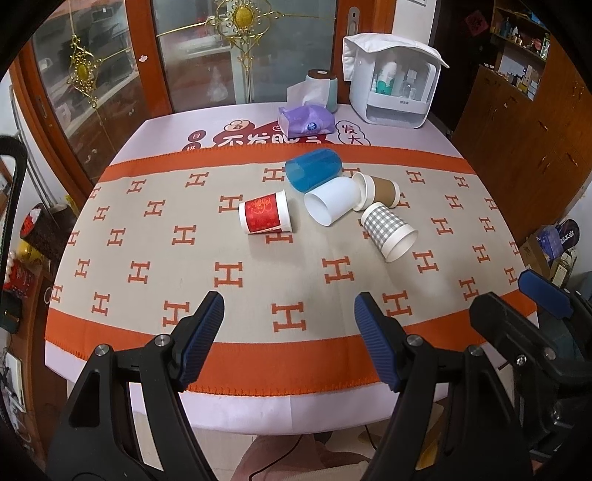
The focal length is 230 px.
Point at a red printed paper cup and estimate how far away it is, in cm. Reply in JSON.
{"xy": [265, 218], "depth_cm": 36.3}
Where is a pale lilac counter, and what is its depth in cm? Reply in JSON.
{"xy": [166, 125], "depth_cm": 66.5}
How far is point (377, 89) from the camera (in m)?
0.57
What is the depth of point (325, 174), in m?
0.45
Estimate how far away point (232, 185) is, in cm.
47.7
